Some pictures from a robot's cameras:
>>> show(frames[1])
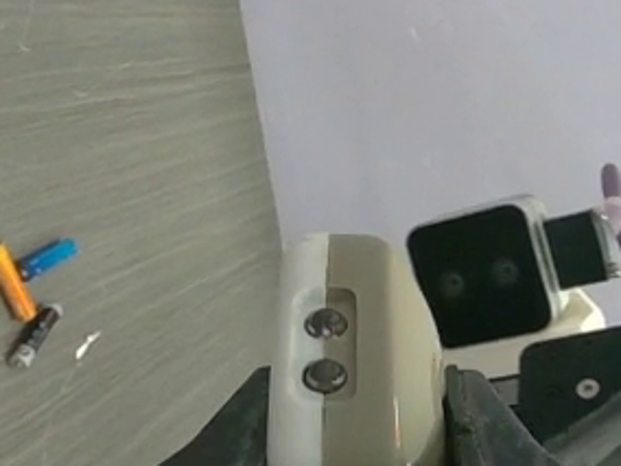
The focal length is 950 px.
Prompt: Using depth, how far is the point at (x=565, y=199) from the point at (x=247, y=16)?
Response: Roughly 30 centimetres in a straight line.

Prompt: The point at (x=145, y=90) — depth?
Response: I'd estimate 63 centimetres.

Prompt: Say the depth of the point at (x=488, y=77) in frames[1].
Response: That's 75 centimetres.

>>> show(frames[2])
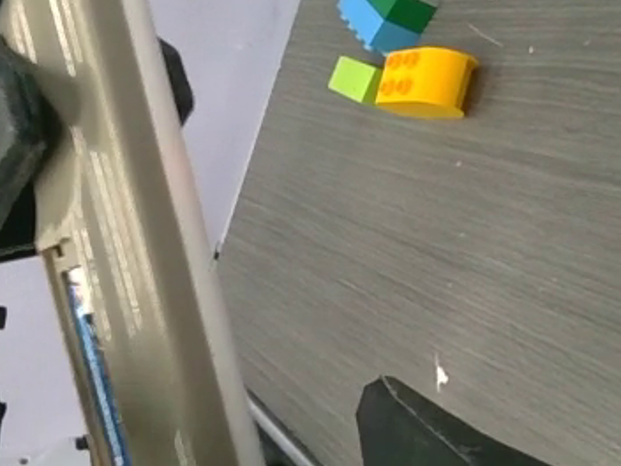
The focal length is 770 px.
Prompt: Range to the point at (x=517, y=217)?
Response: Roughly 43 centimetres from the viewpoint.

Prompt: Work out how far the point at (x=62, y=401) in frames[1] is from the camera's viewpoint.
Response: Roughly 52 centimetres from the viewpoint.

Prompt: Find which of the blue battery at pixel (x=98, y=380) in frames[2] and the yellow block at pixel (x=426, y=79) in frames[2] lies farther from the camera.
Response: The yellow block.

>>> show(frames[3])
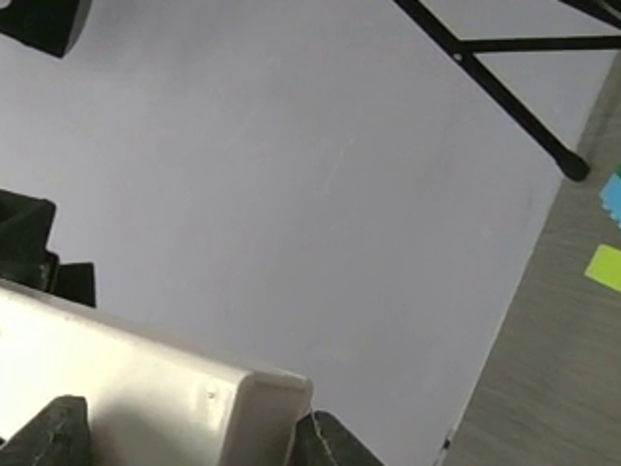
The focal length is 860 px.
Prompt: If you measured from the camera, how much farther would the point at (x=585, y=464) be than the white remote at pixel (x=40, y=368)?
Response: I'd say 42 centimetres.

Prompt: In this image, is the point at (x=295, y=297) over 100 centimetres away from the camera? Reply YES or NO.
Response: NO.

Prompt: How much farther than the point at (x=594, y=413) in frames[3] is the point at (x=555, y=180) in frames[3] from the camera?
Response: Approximately 19 centimetres.

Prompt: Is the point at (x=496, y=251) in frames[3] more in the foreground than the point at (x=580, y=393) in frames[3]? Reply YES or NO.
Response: NO.

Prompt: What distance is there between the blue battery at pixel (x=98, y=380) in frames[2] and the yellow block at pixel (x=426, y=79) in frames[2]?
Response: approx 36 centimetres

